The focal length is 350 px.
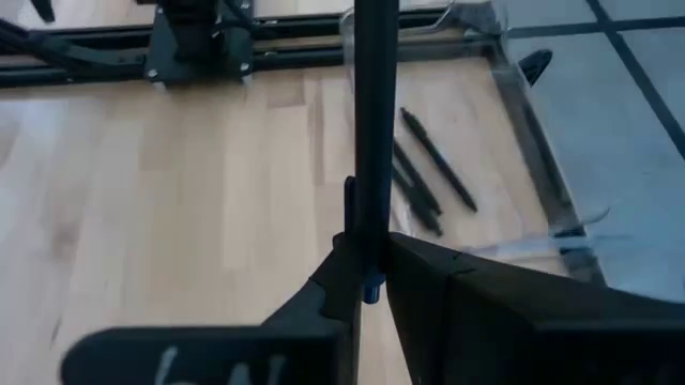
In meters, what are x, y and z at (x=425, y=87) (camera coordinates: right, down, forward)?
(0.104, -0.132, 0.439)

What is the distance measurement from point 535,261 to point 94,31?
59.2cm

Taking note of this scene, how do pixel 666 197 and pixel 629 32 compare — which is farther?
pixel 629 32

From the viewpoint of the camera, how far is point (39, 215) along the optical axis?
35.6cm

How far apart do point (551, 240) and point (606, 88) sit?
5.361 ft

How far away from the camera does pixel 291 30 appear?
1.480 feet

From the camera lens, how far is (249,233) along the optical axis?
353 mm

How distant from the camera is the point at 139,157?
0.387m

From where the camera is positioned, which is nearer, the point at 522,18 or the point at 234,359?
the point at 234,359

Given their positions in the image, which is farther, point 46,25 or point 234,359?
point 46,25

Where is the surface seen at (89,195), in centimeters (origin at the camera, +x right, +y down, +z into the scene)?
(-27.0, 0.4, 36.7)

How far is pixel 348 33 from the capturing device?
1.470 ft

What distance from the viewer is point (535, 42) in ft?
5.512

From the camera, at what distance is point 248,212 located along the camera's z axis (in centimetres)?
36.3

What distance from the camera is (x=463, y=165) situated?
0.392m

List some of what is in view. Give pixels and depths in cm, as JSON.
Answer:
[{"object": "black pen", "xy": [374, 128], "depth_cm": 8.8}]

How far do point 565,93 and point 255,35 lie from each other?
1.574 m

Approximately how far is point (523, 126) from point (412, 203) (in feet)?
0.556
